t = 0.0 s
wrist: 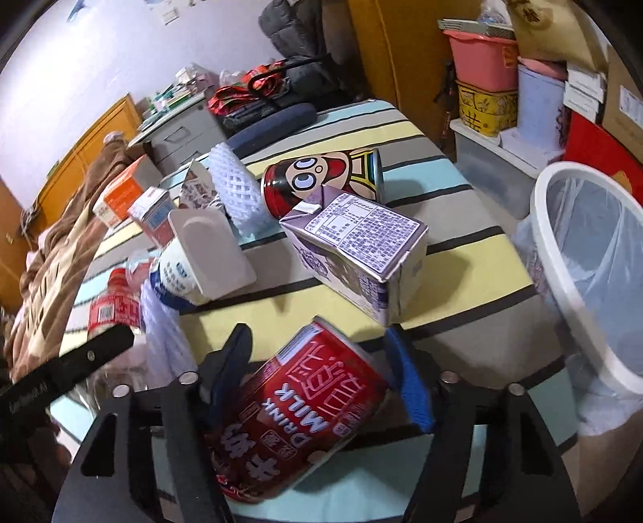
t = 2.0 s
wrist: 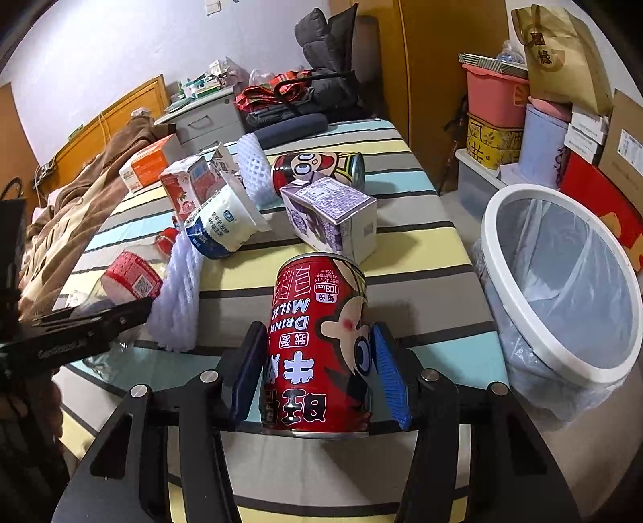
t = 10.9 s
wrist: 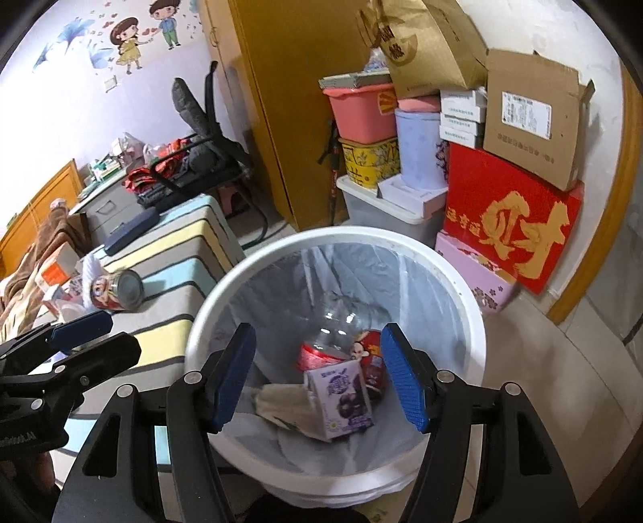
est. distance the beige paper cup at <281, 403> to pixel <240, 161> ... 0.91 meters
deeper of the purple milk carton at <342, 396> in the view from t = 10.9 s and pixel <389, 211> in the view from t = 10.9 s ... pixel <389, 211> in the view from t = 10.9 s
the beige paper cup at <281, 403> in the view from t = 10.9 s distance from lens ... 0.23 meters
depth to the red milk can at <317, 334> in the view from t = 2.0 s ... 0.09 meters
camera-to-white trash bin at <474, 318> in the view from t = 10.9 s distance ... 0.15 meters
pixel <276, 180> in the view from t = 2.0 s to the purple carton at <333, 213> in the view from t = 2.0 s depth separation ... 0.08 meters
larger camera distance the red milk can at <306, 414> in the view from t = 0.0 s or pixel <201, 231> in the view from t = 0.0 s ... pixel <201, 231> in the view from t = 0.0 s
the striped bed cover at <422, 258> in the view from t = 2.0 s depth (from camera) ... 0.18 meters
